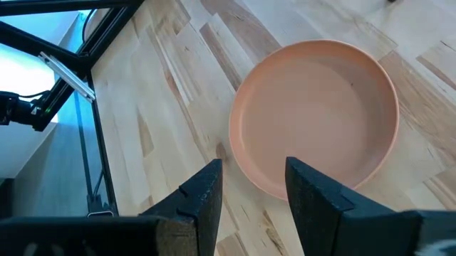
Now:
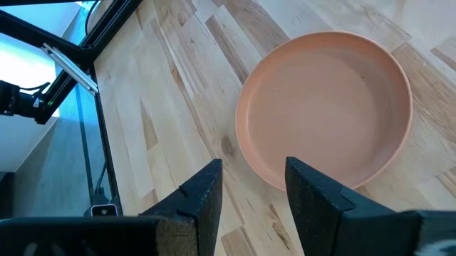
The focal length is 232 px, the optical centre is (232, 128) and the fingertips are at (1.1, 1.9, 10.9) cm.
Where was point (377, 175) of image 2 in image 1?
[368, 181]
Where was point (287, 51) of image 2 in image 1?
[279, 58]
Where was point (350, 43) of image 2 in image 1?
[339, 51]
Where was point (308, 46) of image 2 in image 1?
[300, 54]
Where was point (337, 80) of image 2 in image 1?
[327, 86]
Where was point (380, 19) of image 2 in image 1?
[368, 28]
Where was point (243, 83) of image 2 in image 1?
[236, 90]
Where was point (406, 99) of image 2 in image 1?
[393, 106]
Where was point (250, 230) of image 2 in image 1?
[244, 236]
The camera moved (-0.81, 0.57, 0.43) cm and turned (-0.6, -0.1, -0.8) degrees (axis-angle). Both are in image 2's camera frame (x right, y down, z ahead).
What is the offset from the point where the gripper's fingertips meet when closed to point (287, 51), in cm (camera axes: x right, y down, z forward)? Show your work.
In image 1: (279, 58)
Lens distortion: small
With the camera's turn undone = (279, 58) rotated by (0.6, 0.1, 0.8) degrees = (281, 56)
Parallax in x = 281 - 287 = -6 px, too small to triangulate
Depth ~ 29.4 cm
Right of the camera = (x - centre x) * depth / focal length = (287 - 232) * 29.4 / 232 = 7.0 cm
Down from the camera = (y - centre y) * depth / focal length = (51 - 128) * 29.4 / 232 = -9.8 cm
From the fingertips = (right, down, depth) - fingertips = (7.0, -9.8, 29.4) - (1.1, 1.9, 10.9) = (5.9, -11.7, 18.5) cm
Is that point where the fingertips would close? no
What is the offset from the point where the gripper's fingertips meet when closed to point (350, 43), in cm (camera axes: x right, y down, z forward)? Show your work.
In image 1: (339, 51)
Lens distortion: small
With the camera's turn undone = (339, 51) rotated by (0.6, 0.1, 0.8) degrees = (341, 50)
Parallax in x = 341 - 350 = -9 px, too small to triangulate
Depth ~ 25.3 cm
Right of the camera = (x - centre x) * depth / focal length = (350 - 232) * 25.3 / 232 = 12.9 cm
Down from the camera = (y - centre y) * depth / focal length = (43 - 128) * 25.3 / 232 = -9.3 cm
From the fingertips = (right, down, depth) - fingertips = (12.9, -9.3, 25.3) - (1.1, 1.9, 10.9) = (11.8, -11.2, 14.4) cm
Is that point where the fingertips would close? no
